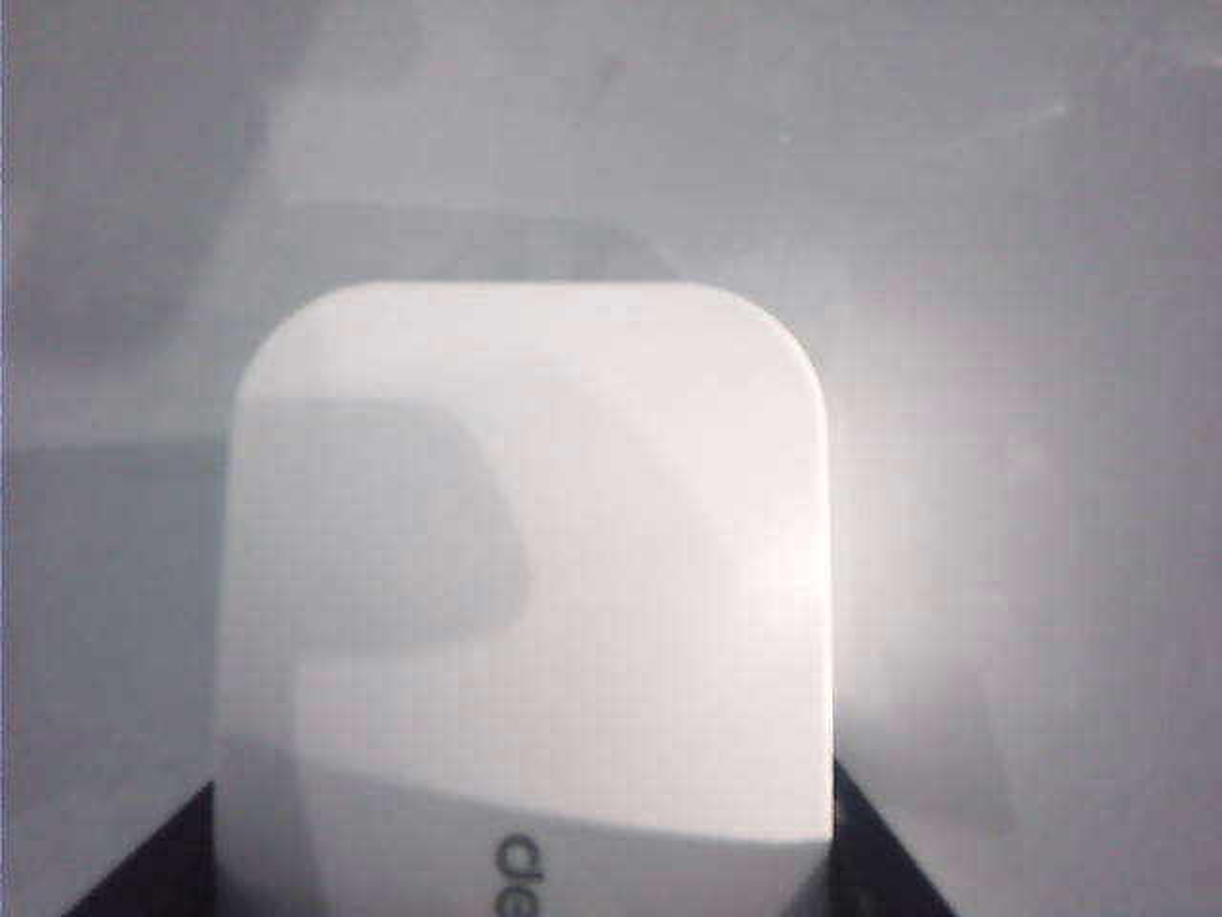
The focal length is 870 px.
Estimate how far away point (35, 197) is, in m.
0.152
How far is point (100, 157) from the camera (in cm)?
15.2
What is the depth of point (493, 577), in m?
0.083
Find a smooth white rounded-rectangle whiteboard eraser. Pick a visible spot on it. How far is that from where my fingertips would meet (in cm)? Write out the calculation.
Where the fingertips would meet: at (540, 794), depth ≈ 9.6 cm
Smooth white rounded-rectangle whiteboard eraser: at (524, 673), depth ≈ 8.3 cm
Forward = object depth - fingertip depth = 8.3 - 9.6 = -1.3 cm
Right of the fingertips ≈ 0.0 cm
Down from the fingertips ≈ -1.6 cm
Straight-line distance = sqrt(forward^2 + right^2 + down^2) = sqrt((-1.3)^2 + 0.0^2 + (-1.6)^2) = 2.1 cm
